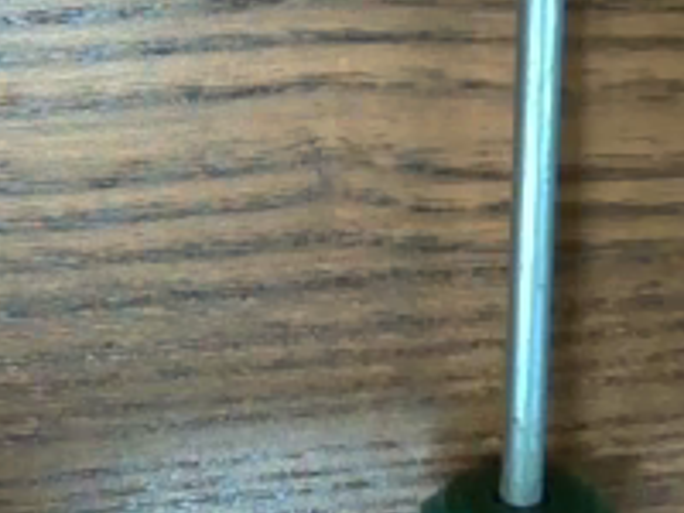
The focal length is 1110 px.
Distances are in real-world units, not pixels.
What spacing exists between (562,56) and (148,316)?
37mm

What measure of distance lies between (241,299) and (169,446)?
14 millimetres

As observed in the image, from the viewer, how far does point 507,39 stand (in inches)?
3.12

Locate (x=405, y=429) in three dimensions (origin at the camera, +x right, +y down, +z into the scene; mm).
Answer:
(5, 14, 90)

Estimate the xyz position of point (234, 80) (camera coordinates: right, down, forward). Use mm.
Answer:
(-7, -13, 82)

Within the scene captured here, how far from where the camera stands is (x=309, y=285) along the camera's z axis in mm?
86

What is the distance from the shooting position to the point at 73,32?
82mm

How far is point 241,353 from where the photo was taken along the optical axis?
0.291 feet

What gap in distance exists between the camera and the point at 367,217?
0.277 feet

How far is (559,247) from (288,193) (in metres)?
0.02

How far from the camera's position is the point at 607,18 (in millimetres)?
78

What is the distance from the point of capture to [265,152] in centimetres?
8.3

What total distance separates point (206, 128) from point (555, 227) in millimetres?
27

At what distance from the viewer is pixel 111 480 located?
93mm

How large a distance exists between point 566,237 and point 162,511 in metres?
0.04

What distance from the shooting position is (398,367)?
3.46 inches

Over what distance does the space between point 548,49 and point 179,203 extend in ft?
0.10

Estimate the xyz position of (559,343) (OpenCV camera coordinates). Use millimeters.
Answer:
(17, 7, 86)
